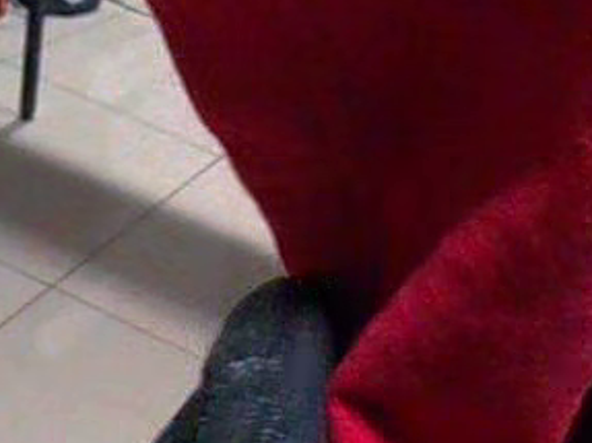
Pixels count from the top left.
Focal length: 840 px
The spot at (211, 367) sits 3 in from the camera.
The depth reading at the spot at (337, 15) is 3 in.
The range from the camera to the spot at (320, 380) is 3 in.
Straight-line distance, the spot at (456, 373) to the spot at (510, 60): 1 in.
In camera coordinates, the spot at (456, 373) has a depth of 3 in.
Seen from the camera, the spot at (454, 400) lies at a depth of 3 in.
